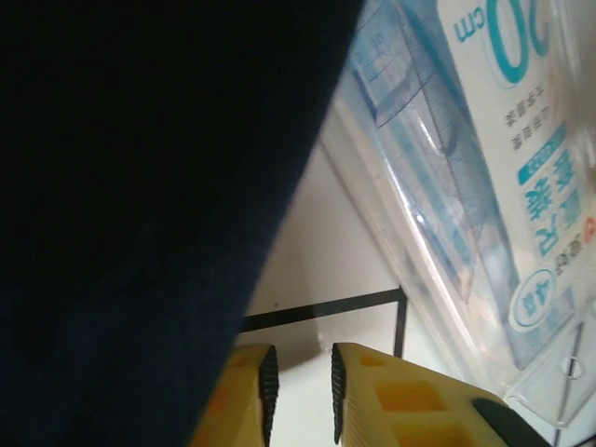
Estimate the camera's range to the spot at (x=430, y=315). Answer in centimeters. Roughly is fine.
11 cm

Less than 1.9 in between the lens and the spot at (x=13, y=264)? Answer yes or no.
No

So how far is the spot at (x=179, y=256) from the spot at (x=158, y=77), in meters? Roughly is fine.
0.03 m

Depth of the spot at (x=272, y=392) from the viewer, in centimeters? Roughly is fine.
9 cm

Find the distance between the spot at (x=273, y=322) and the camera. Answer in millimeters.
89 mm

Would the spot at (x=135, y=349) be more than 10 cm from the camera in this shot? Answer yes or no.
No

